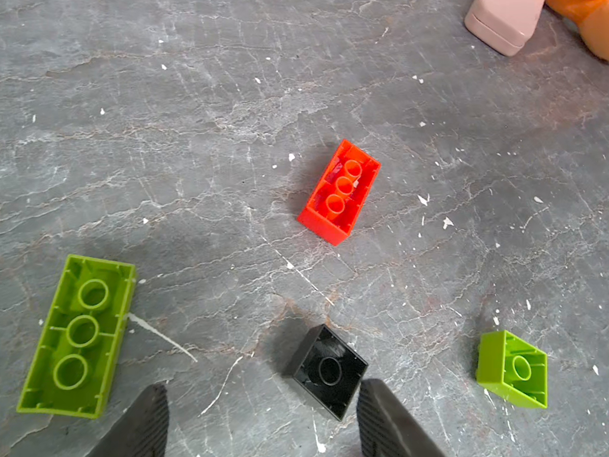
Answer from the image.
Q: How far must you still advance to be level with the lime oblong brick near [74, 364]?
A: 2.0 in
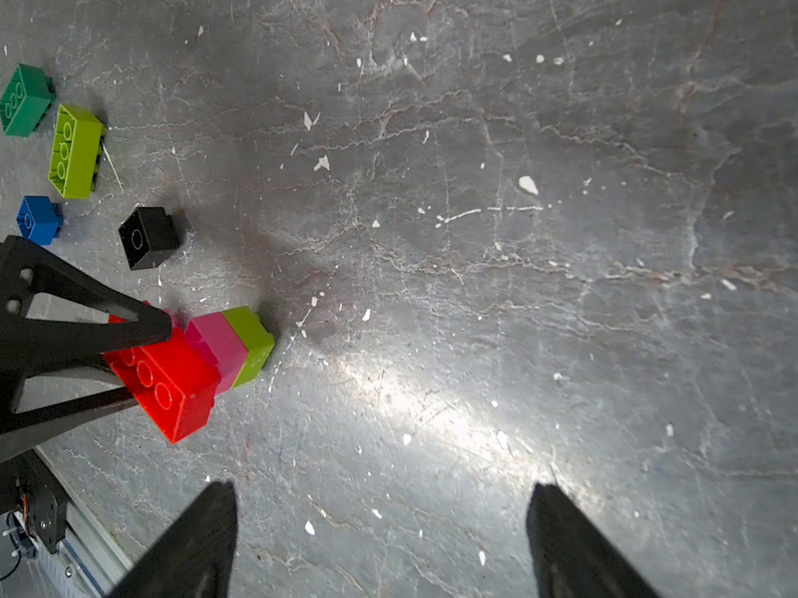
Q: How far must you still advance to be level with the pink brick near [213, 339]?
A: 5.2 in
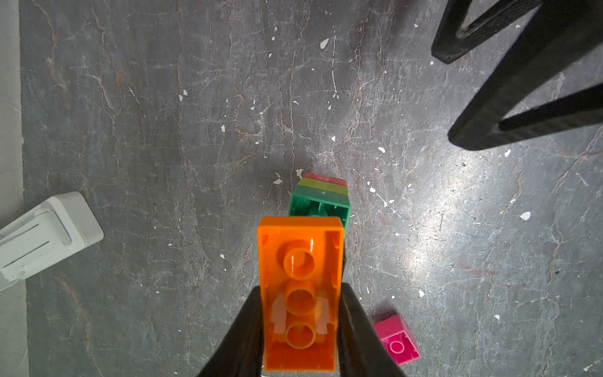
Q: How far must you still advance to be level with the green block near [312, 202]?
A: 1.4 in
